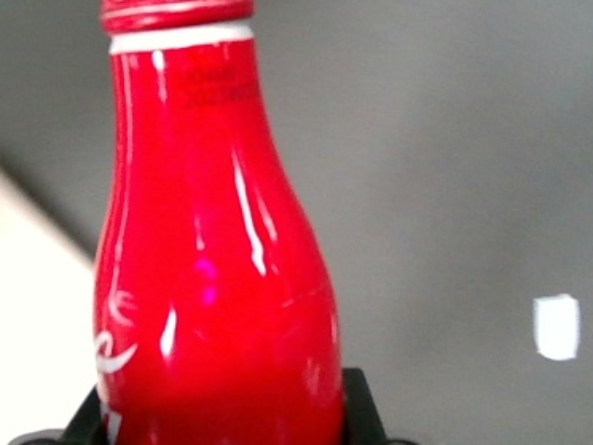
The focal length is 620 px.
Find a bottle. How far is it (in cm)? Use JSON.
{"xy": [217, 332], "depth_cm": 10.6}
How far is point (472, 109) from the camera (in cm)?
30.1
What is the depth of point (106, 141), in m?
0.32
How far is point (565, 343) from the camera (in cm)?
30.3
